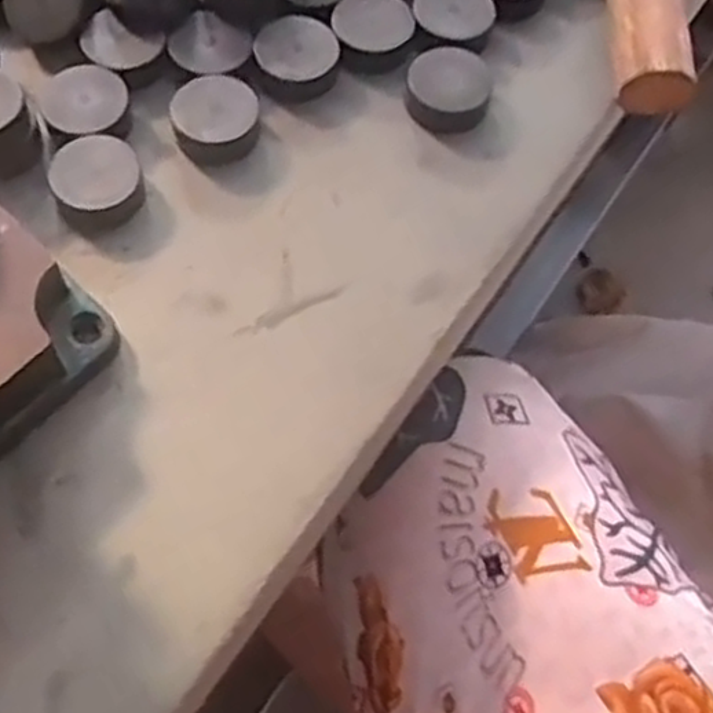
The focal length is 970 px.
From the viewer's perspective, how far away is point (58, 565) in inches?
11.66

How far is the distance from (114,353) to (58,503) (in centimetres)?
5.4

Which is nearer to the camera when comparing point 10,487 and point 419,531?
point 10,487

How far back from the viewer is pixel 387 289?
35.2cm

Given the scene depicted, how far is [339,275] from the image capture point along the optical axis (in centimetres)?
35.2

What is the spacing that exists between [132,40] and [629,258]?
0.934 m

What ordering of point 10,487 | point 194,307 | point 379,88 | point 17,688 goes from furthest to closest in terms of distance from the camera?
1. point 379,88
2. point 194,307
3. point 10,487
4. point 17,688

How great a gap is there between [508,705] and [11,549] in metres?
0.182

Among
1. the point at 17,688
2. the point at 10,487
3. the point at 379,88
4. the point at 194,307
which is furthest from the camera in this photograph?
the point at 379,88

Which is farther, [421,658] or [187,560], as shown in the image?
[421,658]

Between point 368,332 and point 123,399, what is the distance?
8.8cm

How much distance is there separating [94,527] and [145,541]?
1.7cm

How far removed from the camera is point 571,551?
13.97 inches

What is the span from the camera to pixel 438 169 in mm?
378

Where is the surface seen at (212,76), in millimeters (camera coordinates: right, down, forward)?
(-55, -107, 371)

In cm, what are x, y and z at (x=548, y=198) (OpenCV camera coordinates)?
(7.4, -6.1, 38.1)

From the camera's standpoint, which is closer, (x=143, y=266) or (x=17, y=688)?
(x=17, y=688)

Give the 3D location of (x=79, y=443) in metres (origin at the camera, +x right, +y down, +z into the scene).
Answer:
(-0.091, 0.029, 0.315)

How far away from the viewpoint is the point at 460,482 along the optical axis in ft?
1.179

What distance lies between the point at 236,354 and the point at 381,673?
0.144 meters

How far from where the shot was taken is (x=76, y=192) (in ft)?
1.121

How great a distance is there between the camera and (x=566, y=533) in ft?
1.173

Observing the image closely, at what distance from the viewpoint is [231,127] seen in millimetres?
361
